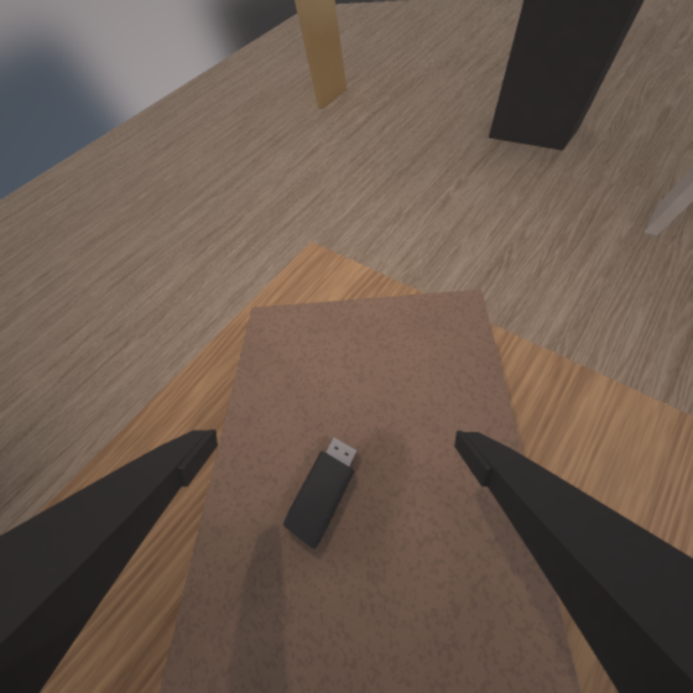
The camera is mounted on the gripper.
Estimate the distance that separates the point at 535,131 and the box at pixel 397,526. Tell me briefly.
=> 2.23 m or so.
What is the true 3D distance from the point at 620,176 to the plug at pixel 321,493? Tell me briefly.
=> I get 2.12 m.
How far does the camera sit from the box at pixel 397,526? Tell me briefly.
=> Around 0.12 m.
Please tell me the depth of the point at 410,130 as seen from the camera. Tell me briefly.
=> Somewhere near 1.91 m.
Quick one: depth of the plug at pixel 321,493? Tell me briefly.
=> Its depth is about 0.13 m.
